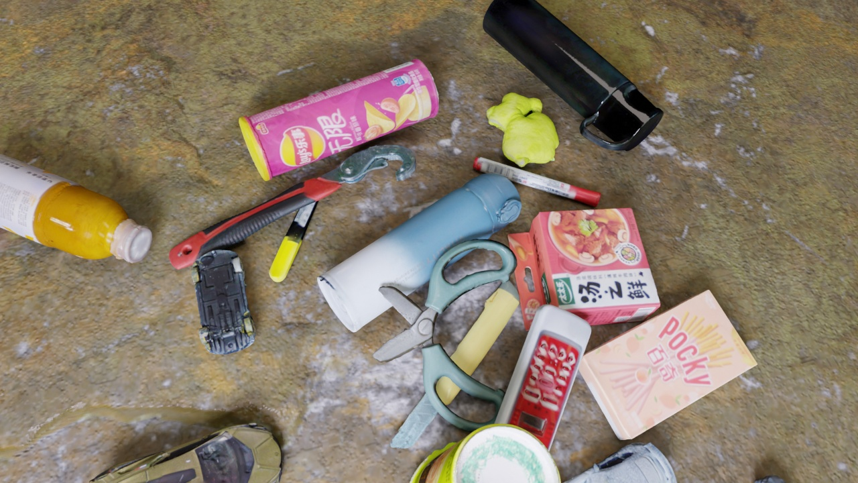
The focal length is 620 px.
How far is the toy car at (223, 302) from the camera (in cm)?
59.1
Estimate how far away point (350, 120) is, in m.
0.65
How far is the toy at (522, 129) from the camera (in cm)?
71.6
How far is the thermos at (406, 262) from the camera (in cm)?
61.5
